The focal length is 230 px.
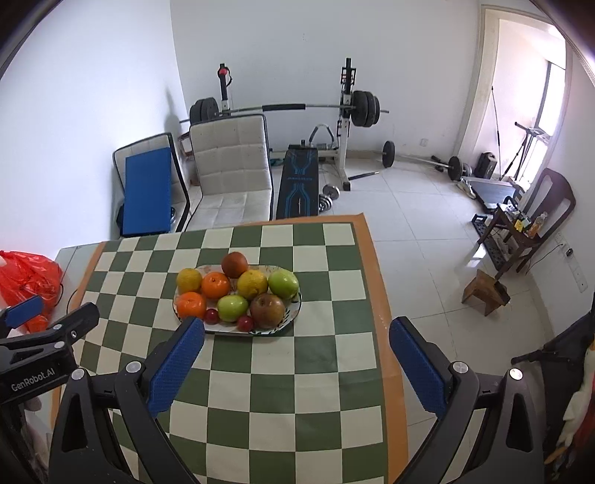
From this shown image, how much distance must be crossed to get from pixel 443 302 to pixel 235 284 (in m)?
1.28

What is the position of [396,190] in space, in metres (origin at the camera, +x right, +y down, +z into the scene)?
(0.904, -0.558, 1.870)

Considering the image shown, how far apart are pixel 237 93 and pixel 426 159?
7.003 feet

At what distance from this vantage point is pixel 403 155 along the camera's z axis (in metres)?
2.17

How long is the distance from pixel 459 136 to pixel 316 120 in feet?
5.52

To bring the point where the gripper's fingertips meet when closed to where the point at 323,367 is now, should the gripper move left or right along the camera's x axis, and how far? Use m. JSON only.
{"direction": "right", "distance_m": 0.049}

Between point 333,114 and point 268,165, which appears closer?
point 268,165

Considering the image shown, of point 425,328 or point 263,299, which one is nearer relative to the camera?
point 263,299

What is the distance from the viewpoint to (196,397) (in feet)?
1.09

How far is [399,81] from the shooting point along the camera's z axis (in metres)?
1.53

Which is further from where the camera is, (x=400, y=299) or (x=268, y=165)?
(x=400, y=299)

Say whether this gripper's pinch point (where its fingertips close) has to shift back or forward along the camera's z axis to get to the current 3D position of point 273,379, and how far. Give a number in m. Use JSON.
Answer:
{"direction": "forward", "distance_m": 0.233}

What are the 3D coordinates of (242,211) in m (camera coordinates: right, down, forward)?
(-0.257, -0.201, 1.084)

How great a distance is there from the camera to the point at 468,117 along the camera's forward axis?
1.63 m

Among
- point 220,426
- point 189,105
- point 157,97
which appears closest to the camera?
point 220,426

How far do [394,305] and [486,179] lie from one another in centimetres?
230.3

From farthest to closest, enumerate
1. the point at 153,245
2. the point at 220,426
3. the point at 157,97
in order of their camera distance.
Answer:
the point at 157,97 > the point at 153,245 > the point at 220,426

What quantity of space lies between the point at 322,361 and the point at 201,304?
251 millimetres

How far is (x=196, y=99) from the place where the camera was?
164.8cm

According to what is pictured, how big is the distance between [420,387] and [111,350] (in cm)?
59.2

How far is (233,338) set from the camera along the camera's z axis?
41.1 cm

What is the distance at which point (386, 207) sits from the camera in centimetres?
171.3

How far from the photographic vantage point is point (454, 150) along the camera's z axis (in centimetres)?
204.3

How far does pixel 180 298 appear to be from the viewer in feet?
1.32

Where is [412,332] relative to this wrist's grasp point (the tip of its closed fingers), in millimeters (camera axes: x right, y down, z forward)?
(51, -1, -41)

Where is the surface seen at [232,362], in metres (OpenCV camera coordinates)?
(-0.117, 0.203, 0.381)

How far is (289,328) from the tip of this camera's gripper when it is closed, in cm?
31.4
